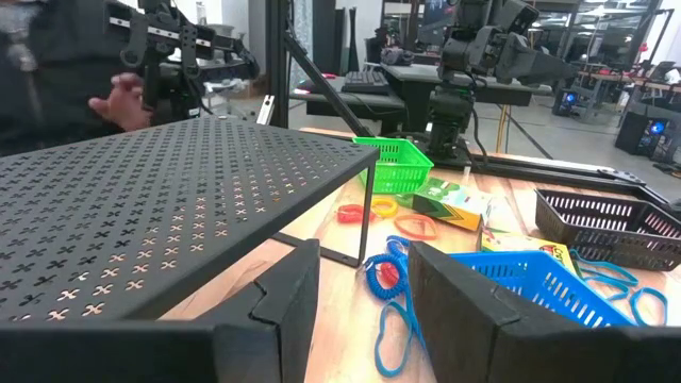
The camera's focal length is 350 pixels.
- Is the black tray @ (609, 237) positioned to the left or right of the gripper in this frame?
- It's right for the black tray @ (609, 237).
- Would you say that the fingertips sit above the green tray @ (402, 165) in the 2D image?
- No.
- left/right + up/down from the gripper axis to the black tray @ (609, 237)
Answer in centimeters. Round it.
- You'd move 31 centimeters right and 13 centimeters down.
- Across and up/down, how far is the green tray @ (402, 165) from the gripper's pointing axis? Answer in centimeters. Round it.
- Move 9 centimeters right and 9 centimeters down.
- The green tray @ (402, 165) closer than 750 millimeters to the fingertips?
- yes
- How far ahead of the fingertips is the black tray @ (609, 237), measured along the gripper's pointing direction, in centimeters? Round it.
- Looks like 26 centimeters.
